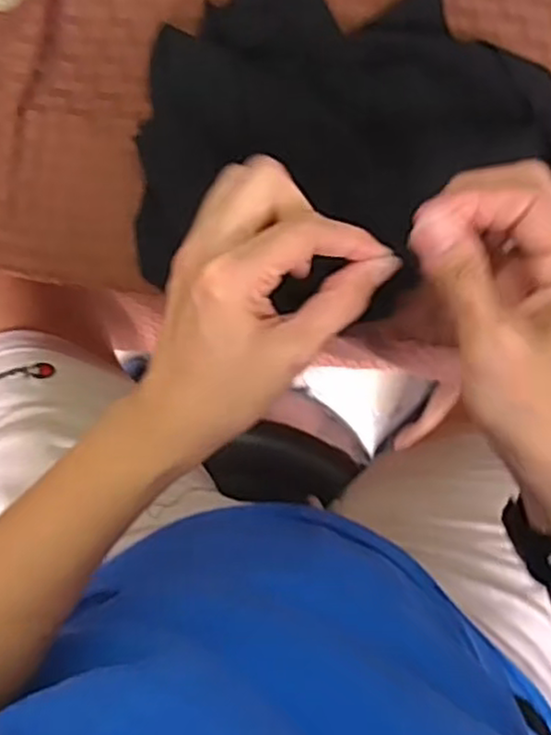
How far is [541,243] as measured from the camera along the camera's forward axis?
29.7 centimetres

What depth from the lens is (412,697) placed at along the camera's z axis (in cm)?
32.0

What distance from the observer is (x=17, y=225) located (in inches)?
16.90

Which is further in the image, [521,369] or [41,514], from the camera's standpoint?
[41,514]

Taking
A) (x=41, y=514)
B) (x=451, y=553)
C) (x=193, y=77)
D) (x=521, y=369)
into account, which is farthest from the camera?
(x=451, y=553)

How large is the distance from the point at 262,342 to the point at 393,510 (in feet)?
1.018

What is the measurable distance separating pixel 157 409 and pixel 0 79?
25.7 centimetres

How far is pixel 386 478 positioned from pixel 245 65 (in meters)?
0.335

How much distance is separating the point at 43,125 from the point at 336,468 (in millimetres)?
370

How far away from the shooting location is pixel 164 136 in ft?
1.340

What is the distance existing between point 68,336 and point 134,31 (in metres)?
0.286

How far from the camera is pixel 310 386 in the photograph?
108.5cm

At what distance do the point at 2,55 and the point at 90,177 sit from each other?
99 millimetres

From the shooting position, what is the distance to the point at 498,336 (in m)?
0.294

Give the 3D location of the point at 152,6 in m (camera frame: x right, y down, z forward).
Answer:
(-0.080, -0.233, 0.445)

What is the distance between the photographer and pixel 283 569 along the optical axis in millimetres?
455

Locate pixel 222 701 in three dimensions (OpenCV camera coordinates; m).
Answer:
(-0.023, 0.134, 0.297)

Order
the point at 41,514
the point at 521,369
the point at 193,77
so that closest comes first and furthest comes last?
the point at 521,369 → the point at 41,514 → the point at 193,77

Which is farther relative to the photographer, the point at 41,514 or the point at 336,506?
the point at 336,506

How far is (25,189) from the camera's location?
42.5cm

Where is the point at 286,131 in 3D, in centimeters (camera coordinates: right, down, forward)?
(0.5, -13.7, 41.2)

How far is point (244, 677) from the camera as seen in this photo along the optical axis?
314 millimetres
